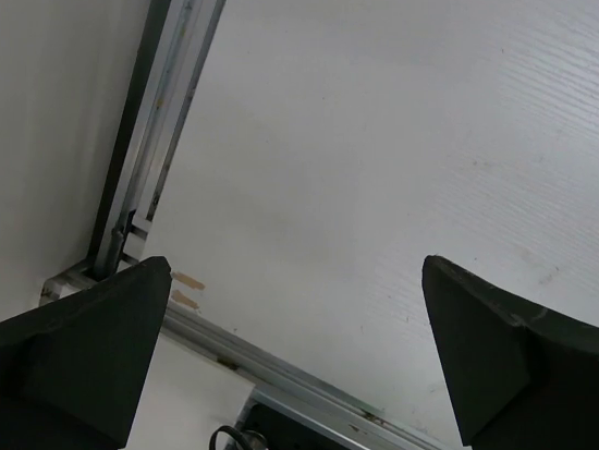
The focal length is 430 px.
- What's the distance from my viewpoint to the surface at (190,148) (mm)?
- about 321 millimeters
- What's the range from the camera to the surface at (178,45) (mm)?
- about 332 millimeters
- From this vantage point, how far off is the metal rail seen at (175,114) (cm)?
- about 33.5 centimeters
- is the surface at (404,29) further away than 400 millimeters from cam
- nope
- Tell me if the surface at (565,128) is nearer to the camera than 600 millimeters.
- yep
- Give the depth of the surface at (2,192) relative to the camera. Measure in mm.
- about 300 millimeters
